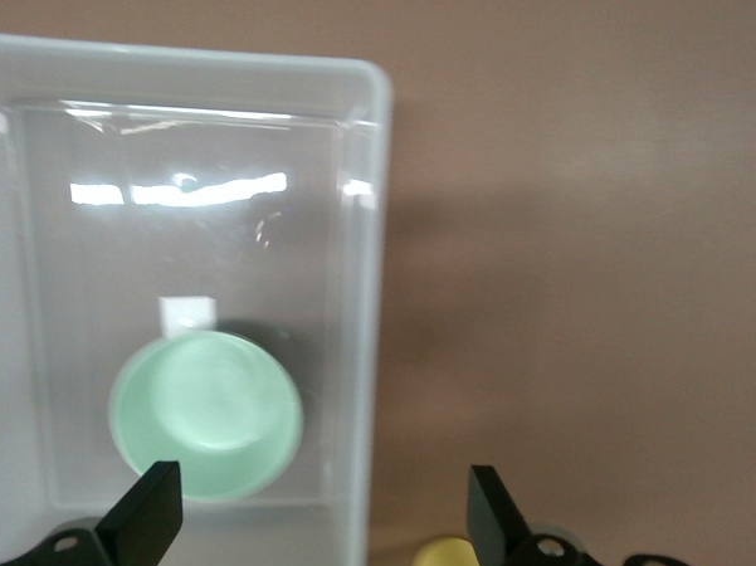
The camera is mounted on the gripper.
In the pointing direction, the distance still to close between the jaws and the bowl at (205, 413) is 19.9 cm.
Compared with the fingertips, the bowl at (205, 413) sits off to the side by 10.4 cm left.
